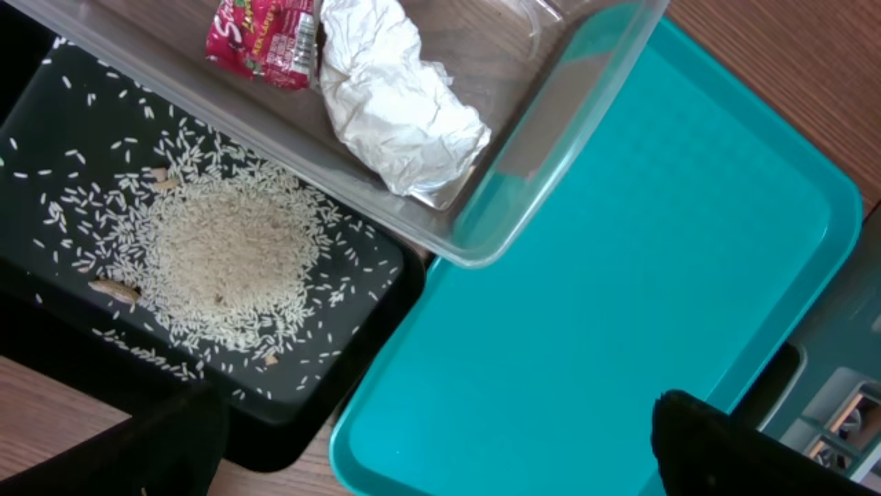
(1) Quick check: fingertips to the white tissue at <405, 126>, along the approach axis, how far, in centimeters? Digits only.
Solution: 18.9
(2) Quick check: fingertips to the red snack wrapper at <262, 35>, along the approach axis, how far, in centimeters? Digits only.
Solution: 21.5
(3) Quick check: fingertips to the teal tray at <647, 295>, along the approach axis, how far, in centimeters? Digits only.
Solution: 24.1
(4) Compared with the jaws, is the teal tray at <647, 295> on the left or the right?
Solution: right
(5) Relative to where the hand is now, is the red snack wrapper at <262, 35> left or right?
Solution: left
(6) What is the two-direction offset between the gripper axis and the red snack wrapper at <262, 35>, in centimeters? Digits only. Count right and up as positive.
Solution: [-10.5, 7.1]
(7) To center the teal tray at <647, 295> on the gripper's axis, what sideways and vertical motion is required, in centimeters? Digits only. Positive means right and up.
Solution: [16.8, -12.2]
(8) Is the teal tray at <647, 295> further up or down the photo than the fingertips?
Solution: up
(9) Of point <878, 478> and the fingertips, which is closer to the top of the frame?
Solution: the fingertips
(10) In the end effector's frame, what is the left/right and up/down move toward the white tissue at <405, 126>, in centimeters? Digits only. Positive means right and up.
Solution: [-2.1, 2.3]
